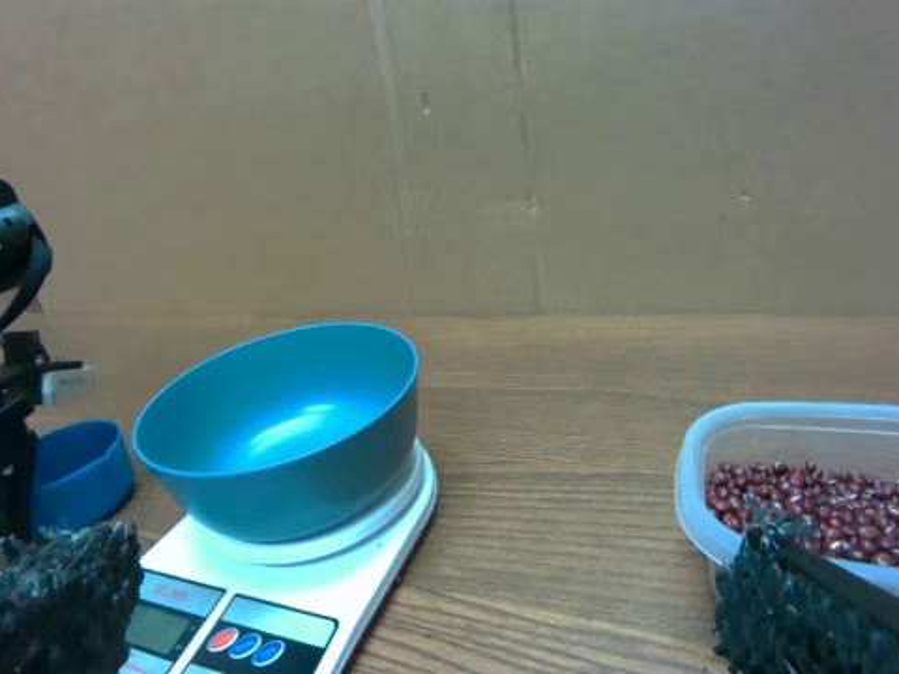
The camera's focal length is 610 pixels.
1. Is the fingertip distance to the bright blue bowl at <272, 437> shorter than 20 centimeters?
A) No
B) Yes
A) No
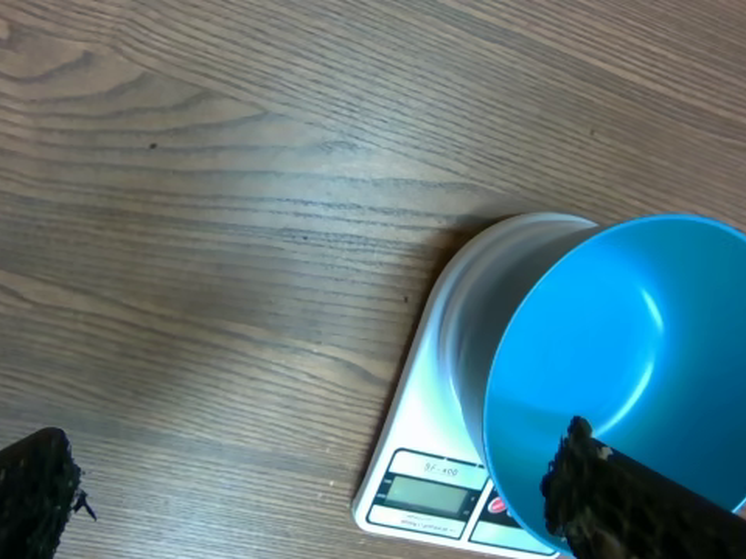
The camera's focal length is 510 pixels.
2. Is the fingertip distance to the scale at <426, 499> shorter than 16 centimeters?
A) Yes
B) No
B) No
